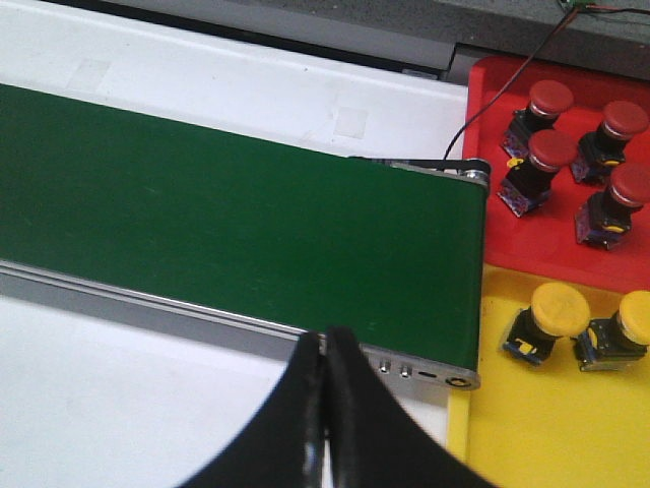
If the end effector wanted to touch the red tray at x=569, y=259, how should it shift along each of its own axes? Right 209 mm / down 105 mm / forward 304 mm.
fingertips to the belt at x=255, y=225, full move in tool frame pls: Left 53 mm / down 51 mm / forward 241 mm.
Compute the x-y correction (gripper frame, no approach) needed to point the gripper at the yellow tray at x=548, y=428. Right 158 mm / down 187 mm.
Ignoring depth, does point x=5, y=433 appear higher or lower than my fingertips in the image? Lower.
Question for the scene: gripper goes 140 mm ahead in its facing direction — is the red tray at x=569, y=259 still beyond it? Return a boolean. True
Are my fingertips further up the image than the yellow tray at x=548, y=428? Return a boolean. True.
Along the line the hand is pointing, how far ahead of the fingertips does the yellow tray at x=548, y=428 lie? 193 mm.
